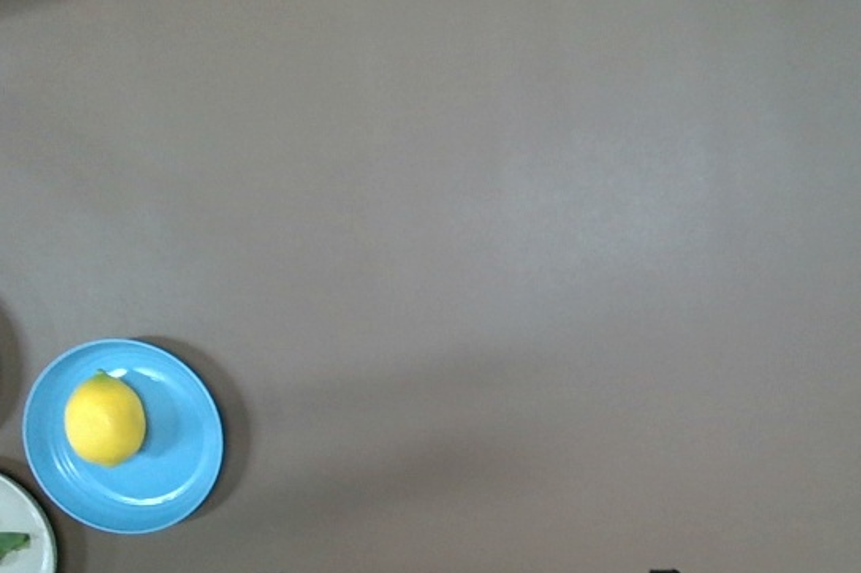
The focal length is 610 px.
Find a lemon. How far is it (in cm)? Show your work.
Pixel: (105, 420)
Edge pixels: (74, 390), (135, 452)
Apparent span = sqrt((135 - 74)**2 + (452 - 390)**2) = 87 px
Real span ~ 7.9 cm
Depth = focal length * real span / apparent span = 610 * 7.9 / 87 = 55.4 cm
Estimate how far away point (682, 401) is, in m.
0.615
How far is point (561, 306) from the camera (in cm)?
60.5
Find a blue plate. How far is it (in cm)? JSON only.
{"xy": [176, 451], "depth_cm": 61.8}
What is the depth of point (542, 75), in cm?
57.7
